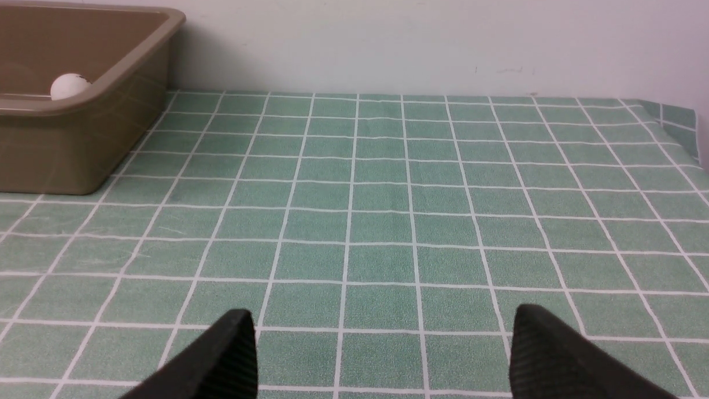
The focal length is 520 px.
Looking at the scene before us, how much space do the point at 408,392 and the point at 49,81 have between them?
0.499 metres

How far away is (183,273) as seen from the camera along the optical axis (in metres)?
0.348

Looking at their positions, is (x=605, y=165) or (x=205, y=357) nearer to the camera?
(x=205, y=357)

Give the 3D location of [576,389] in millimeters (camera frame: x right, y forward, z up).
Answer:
(37, 86, -32)

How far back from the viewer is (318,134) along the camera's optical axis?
505 mm

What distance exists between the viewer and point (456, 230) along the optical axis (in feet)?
1.266

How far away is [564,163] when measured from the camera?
0.465 meters

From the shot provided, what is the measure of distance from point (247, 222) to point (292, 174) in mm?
71

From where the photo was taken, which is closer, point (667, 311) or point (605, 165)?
point (667, 311)

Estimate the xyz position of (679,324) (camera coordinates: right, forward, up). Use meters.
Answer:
(0.196, 0.312, -0.076)

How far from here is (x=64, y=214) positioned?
39.7 cm

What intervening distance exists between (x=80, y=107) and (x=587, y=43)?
47.2 cm

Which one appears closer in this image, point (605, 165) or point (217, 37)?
point (605, 165)

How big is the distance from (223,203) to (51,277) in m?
0.124

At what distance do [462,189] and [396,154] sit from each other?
0.248 ft

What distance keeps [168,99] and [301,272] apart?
1.008ft

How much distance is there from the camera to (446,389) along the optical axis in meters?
0.275

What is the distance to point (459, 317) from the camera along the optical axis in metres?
0.317

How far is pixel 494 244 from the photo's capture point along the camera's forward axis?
1.225 feet

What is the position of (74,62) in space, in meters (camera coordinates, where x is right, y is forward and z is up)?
(-0.283, 0.545, 0.139)

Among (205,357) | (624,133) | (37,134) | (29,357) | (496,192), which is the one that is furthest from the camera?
(624,133)

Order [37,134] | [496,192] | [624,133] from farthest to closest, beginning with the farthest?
[624,133] → [496,192] → [37,134]

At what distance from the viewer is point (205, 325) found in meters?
0.310
